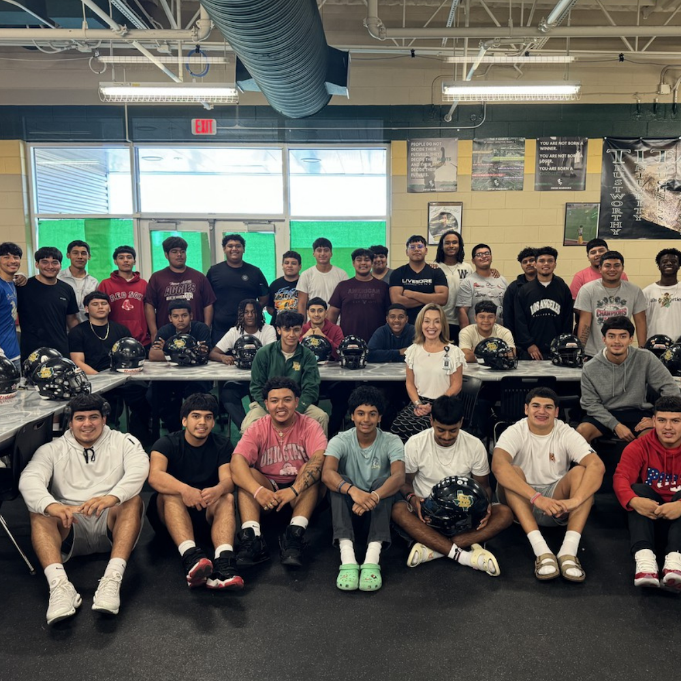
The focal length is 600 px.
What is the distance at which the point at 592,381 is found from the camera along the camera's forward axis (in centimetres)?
454

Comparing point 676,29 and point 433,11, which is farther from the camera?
point 433,11

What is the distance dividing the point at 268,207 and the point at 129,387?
4630 mm

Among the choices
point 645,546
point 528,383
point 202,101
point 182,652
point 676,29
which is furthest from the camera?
point 202,101

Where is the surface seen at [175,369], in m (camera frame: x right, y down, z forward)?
(-1.51, 0.27, 5.50)

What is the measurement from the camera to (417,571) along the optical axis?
11.3 ft

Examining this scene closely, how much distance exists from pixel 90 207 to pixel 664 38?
8669mm

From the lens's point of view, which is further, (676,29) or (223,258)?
(223,258)

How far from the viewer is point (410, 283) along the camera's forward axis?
600 cm

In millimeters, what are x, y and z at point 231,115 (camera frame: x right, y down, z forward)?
(-1606, -3328, 8883)

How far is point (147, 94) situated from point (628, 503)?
20.8 feet

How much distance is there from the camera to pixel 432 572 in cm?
342

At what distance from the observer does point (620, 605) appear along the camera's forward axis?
3.04 meters

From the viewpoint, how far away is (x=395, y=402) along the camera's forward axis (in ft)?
17.9

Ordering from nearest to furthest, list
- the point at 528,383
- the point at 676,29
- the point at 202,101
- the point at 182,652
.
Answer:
the point at 182,652, the point at 528,383, the point at 676,29, the point at 202,101

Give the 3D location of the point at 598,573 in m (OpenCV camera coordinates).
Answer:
(1.45, 1.31, 3.38)

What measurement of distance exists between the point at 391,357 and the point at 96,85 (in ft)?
21.1

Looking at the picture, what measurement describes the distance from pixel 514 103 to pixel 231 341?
223 inches

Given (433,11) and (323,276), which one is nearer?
(323,276)

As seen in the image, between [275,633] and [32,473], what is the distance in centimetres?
160

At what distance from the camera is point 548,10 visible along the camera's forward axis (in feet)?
26.3

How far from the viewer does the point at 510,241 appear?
894 centimetres

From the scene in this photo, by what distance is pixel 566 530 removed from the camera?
11.7 ft
